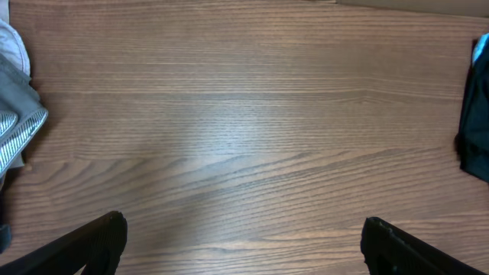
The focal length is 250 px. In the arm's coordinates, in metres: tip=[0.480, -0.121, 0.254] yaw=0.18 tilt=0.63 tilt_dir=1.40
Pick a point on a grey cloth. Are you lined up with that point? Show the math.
Grey cloth: at (19, 96)
Where the gripper would land, going straight down: (199, 185)
Error right in the picture ≈ -0.185 m
Error up in the picture ≈ 0.093 m
Picture right, in the arm's axes = (cos(yaw), sin(yaw)) = (cos(0.18), sin(0.18)) = (0.984, 0.179)
Picture up, in the arm's axes = (-sin(yaw), cos(yaw)) = (-0.179, 0.984)
Move = error right × picture right + error up × picture up = -0.185 × (0.984, 0.179) + 0.093 × (-0.179, 0.984) = (-0.199, 0.058) m
Target = tip + move = (0.480, -0.121) + (-0.199, 0.058) = (0.281, -0.063) m
Distance to move = √((-0.199)² + 0.058²) = 0.207 m
Lined up (within 0.02 m)? 0.207 ≥ 0.02, so no
